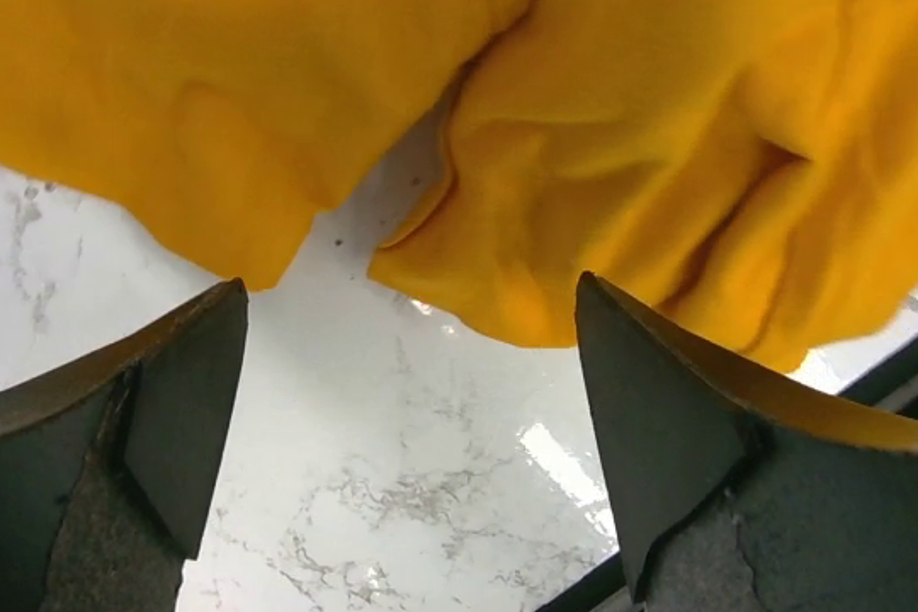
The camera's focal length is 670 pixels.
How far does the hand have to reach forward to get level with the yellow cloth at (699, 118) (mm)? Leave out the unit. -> 13
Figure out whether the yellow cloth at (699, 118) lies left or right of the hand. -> right
